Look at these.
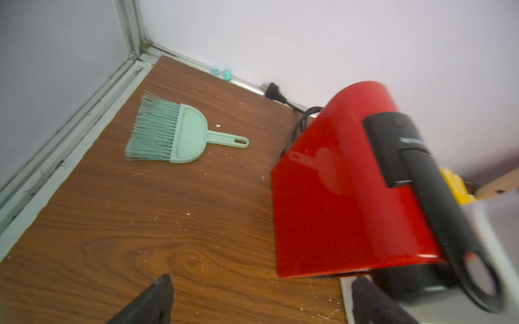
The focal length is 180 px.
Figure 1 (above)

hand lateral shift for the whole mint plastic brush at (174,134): Left: 15 centimetres
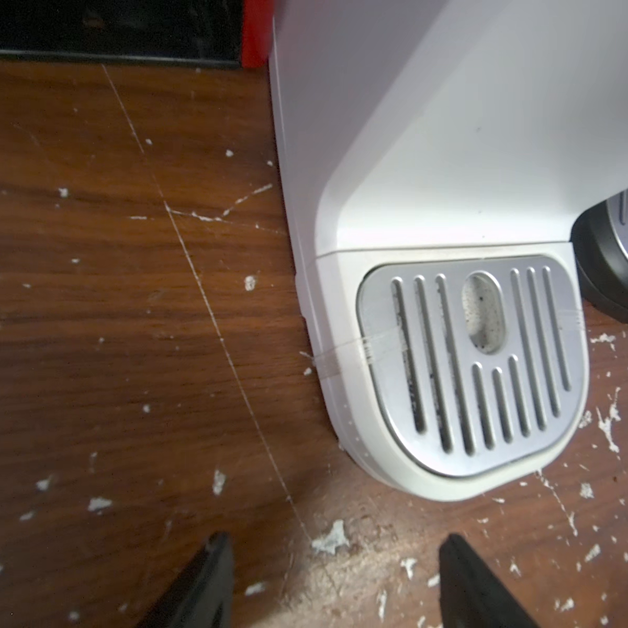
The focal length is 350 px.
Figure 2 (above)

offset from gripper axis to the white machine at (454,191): Right: 4 centimetres, up: 8 centimetres
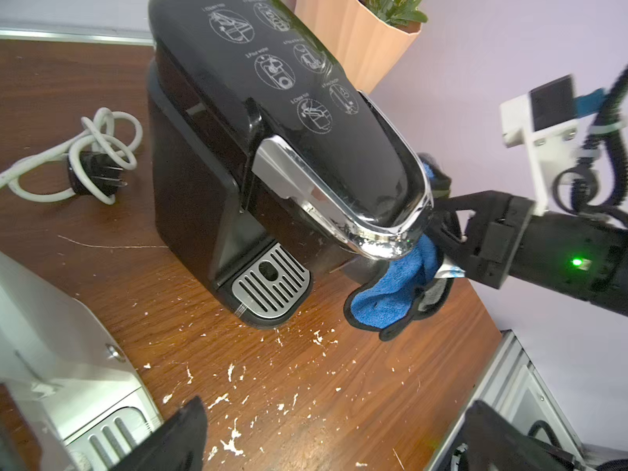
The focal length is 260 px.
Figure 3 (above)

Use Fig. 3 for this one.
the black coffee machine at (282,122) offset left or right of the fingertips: Left: 3 centimetres
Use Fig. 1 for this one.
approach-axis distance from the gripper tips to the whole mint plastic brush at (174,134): 25 centimetres
